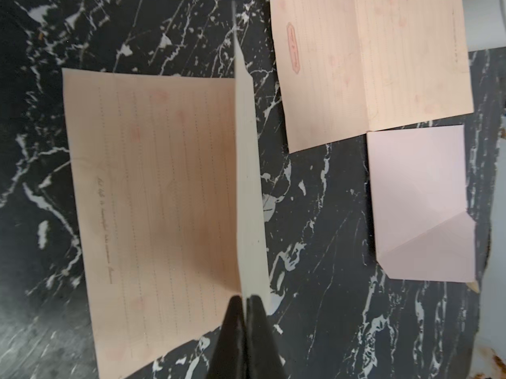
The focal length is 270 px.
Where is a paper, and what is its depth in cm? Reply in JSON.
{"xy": [424, 223], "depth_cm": 30.6}
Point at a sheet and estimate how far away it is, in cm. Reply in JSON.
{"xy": [156, 143], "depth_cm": 14.6}
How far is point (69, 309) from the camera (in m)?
0.124
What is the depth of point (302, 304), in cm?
20.4
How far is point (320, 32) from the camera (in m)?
0.219
